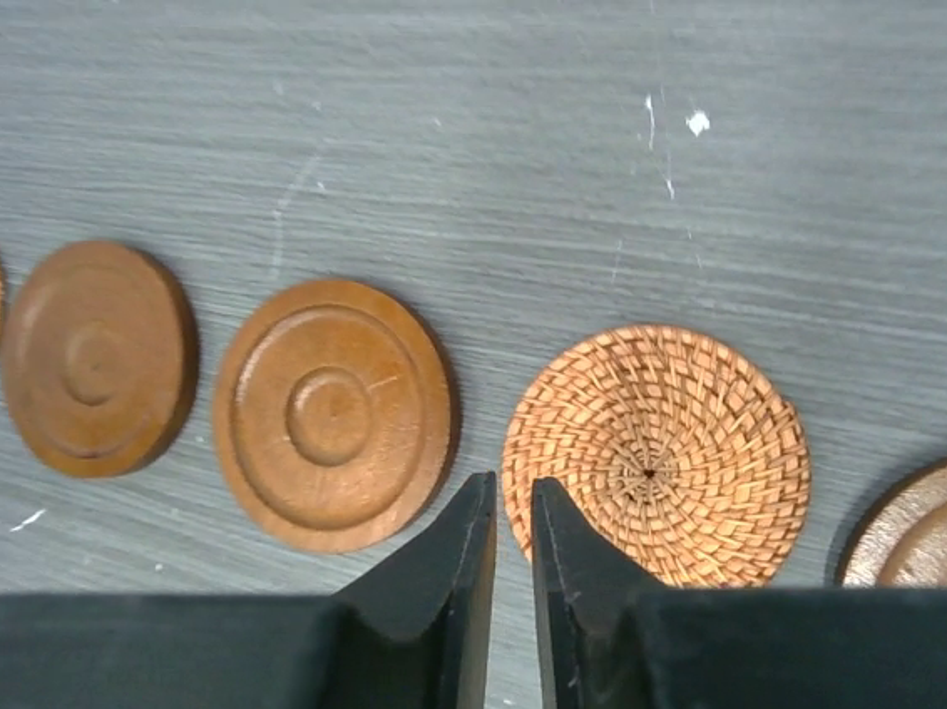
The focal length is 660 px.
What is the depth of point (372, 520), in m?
0.255
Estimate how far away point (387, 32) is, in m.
0.264
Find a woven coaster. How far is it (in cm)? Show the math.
Location: (670, 438)
Opposite edges: (510, 424), (809, 481)
Apparent span = √((809 − 510)² + (481 − 424)²) = 304 px
Actual span ≈ 10.4 cm
Distance = focal length × actual span ÷ apparent span = 660 × 10.4 ÷ 304 = 22.6 cm
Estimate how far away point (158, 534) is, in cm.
29.8
